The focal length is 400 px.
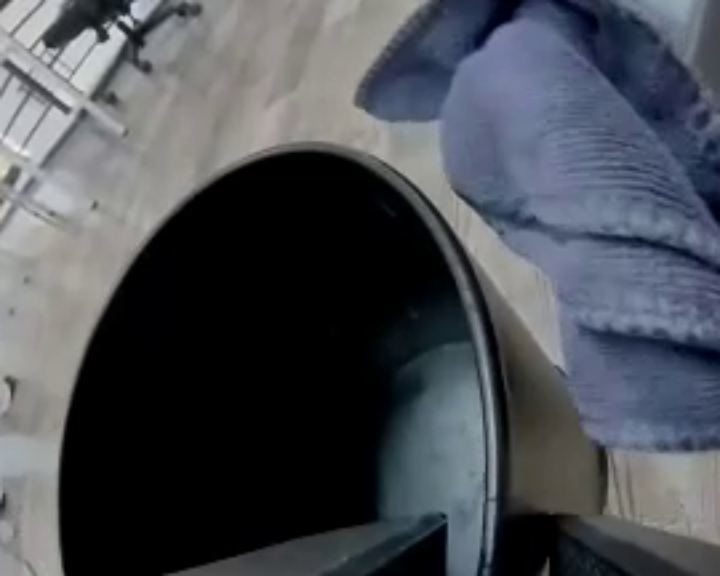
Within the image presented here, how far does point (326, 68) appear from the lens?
0.740 m

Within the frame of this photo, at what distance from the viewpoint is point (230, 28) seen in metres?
1.301

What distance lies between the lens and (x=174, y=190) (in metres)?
0.910

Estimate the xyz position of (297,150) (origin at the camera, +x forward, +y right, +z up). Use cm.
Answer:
(13.0, -2.1, 4.3)

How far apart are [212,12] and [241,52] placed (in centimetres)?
85.2

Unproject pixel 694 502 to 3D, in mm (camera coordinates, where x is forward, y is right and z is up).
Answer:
(186, 218, -150)

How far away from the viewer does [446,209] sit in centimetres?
43.0

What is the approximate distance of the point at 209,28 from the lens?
1504 millimetres

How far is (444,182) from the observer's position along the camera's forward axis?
0.448m

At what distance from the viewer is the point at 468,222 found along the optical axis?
0.407 meters

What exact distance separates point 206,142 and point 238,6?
882 millimetres

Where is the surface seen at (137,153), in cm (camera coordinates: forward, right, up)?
(124.6, -70.2, 41.2)

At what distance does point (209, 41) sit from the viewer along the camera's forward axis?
1.382 metres

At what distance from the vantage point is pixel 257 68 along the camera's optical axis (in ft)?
3.117
